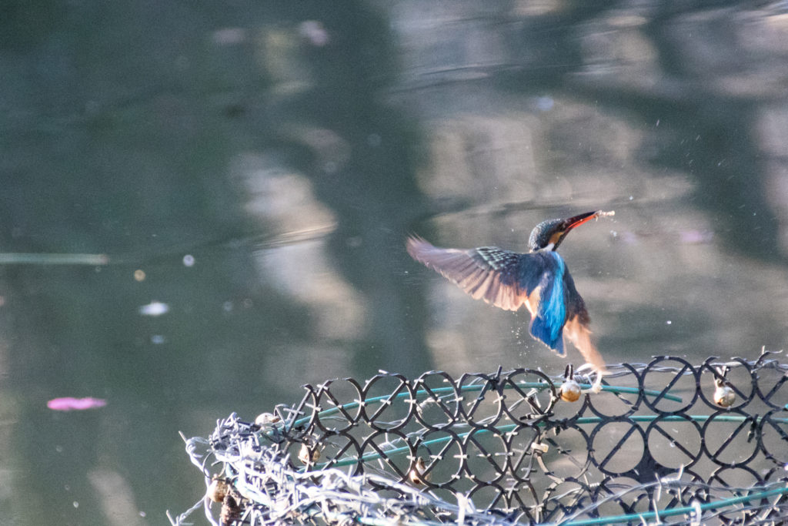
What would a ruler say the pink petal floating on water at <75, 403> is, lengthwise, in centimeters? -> 6.9 centimeters.
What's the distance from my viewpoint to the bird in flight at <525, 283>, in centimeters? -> 77.5 centimeters.
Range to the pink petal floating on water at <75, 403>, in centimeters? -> 106.9 centimeters.
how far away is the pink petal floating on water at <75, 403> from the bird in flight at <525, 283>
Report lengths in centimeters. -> 58.6 centimeters.
